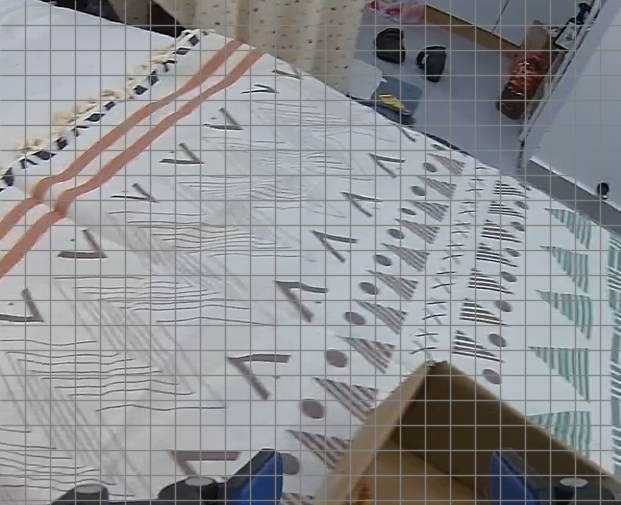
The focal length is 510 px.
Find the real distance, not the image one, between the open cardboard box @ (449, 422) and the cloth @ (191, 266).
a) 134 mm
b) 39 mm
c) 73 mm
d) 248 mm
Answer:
d
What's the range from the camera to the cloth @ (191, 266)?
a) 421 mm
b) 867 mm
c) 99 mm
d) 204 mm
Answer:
a
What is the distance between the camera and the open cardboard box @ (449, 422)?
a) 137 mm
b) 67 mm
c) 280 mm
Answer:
c
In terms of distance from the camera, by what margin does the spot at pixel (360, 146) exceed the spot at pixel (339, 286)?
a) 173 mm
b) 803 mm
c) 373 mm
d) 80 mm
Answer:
a
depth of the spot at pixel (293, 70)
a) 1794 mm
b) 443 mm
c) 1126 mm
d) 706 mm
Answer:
d
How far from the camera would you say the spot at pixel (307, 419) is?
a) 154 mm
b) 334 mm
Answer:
b
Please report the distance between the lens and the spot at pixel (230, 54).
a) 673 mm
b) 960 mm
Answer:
a
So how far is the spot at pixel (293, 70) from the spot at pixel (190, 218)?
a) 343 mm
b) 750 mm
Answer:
a
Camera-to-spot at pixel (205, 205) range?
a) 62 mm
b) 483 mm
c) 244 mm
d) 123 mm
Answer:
b
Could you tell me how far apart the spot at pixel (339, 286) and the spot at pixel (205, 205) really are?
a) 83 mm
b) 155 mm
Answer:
b
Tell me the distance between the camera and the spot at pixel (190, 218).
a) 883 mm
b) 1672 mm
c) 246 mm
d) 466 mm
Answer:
d
